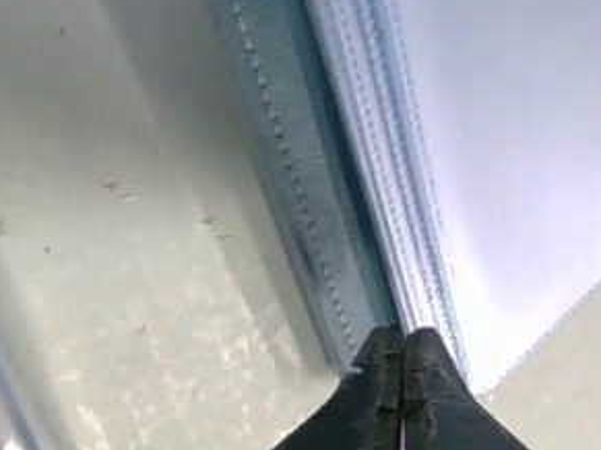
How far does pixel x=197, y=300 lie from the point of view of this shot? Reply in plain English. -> Pixel x=197, y=300 sits about 158 mm away.
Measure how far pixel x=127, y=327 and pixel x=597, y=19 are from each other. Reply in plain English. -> They're about 101 mm apart.
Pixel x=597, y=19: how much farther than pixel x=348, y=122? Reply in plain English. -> By about 22 mm.
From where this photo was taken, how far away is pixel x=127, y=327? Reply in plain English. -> The camera is 154 mm from pixel x=127, y=327.
